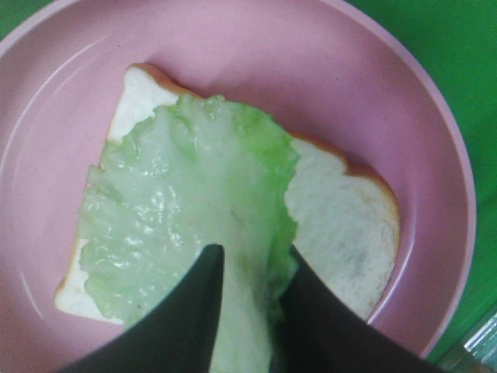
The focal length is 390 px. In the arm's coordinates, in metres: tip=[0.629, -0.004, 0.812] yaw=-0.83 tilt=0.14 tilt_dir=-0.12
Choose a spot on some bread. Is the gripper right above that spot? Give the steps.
Bread: pixel (342, 225)
Going straight down, the gripper lands at: (233, 208)
Error right in the image ≈ 0.040 m
Error up in the image ≈ 0.001 m
Image right, in the arm's axes = (cos(yaw), sin(yaw)) = (cos(-0.83), sin(-0.83)) = (0.675, -0.738)
Image up, in the arm's axes = (-sin(yaw), cos(yaw)) = (0.738, 0.675)
Move = error right × image right + error up × image up = 0.040 × (0.675, -0.738) + 0.001 × (0.738, 0.675) = (0.028, -0.029) m
Target = tip + move = (0.629, -0.004) + (0.028, -0.029) = (0.657, -0.033) m
Distance to move = √(0.028² + (-0.029)²) = 0.040 m
Lined up (within 0.02 m)? 0.040 ≥ 0.02, so no
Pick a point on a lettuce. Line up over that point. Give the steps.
Lettuce: pixel (187, 195)
Going straight down, the gripper lands at: (233, 208)
Error right in the image ≈ -0.019 m
Error up in the image ≈ 0.021 m
Image right, in the arm's axes = (cos(yaw), sin(yaw)) = (cos(-0.83), sin(-0.83)) = (0.675, -0.738)
Image up, in the arm's axes = (-sin(yaw), cos(yaw)) = (0.738, 0.675)
Move = error right × image right + error up × image up = -0.019 × (0.675, -0.738) + 0.021 × (0.738, 0.675) = (0.003, 0.028) m
Target = tip + move = (0.629, -0.004) + (0.003, 0.028) = (0.632, 0.024) m
Distance to move = √(0.003² + 0.028²) = 0.028 m
Lined up already (within 0.02 m)? 0.028 ≥ 0.02, so no
